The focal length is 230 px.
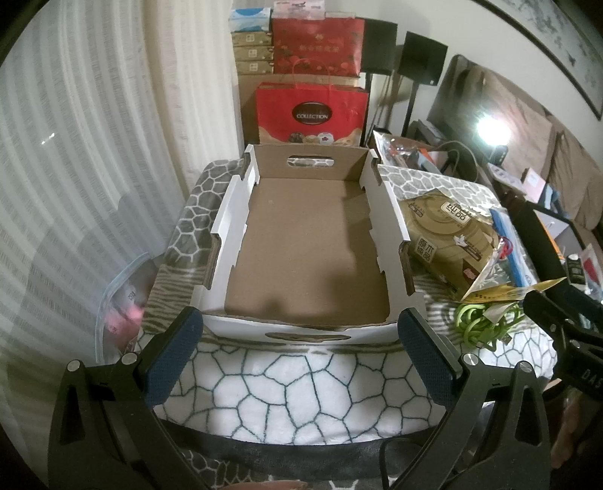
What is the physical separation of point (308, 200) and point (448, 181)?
322mm

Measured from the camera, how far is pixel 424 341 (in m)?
0.079

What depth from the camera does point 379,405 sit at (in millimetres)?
170

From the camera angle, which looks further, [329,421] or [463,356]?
[329,421]

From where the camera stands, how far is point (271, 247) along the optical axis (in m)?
0.274

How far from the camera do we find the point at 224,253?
226 mm

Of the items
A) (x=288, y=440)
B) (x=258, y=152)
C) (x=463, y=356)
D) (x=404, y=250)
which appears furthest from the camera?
(x=258, y=152)

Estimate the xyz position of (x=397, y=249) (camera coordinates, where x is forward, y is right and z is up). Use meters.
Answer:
(0.219, 0.097, 0.000)

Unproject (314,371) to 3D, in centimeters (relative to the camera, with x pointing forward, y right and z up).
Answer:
(19.1, 1.2, -11.3)

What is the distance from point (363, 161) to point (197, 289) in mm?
295

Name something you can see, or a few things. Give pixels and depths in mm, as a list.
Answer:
- cardboard tray (227, 211): 235 mm

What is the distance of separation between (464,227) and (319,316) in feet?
0.635

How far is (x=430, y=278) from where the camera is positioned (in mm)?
257

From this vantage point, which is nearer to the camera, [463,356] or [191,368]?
[463,356]

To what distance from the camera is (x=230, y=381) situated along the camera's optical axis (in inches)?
7.11

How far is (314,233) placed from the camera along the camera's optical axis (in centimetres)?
29.1

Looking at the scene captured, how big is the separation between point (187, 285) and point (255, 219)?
123 millimetres

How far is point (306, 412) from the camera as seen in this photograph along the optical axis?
0.546 ft
